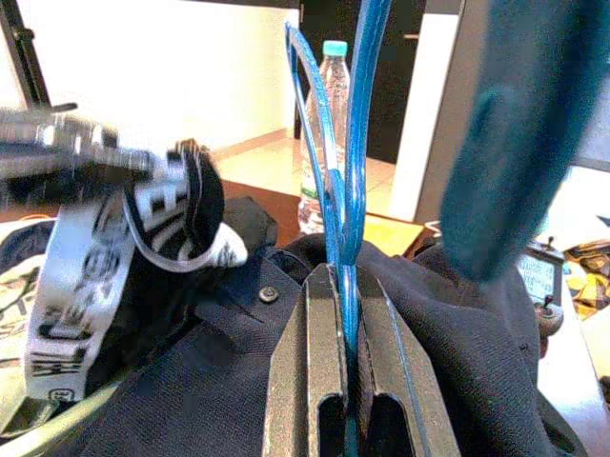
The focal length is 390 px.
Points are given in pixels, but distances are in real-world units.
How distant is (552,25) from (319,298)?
69 millimetres

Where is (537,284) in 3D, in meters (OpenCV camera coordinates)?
(0.303, 0.087, 0.498)

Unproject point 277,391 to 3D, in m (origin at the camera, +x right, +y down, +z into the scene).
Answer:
(-0.005, 0.031, 0.067)

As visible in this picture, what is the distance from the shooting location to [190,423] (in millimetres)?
151

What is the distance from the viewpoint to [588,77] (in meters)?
0.067

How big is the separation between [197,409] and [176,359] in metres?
0.029

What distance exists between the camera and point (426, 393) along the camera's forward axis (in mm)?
66

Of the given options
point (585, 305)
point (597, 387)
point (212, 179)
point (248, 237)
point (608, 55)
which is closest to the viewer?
point (608, 55)

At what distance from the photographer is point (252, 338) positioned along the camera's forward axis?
18.4cm

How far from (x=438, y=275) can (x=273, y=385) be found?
0.212 meters

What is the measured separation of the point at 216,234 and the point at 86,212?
6.1cm

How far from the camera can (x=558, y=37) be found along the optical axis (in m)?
0.068

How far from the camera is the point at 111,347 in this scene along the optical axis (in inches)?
7.85

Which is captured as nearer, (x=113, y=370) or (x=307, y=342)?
(x=307, y=342)

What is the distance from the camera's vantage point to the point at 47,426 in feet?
0.707

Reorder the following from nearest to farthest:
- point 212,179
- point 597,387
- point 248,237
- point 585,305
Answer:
point 212,179, point 248,237, point 597,387, point 585,305

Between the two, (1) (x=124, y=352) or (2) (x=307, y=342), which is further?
(1) (x=124, y=352)

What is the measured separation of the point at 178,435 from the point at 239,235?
0.390 ft

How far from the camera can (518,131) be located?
0.255 feet

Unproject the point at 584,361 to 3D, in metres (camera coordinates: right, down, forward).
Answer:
(0.310, 0.160, 0.422)

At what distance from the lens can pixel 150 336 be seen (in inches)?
7.93

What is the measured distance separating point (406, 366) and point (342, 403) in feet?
0.046

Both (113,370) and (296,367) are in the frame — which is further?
(113,370)
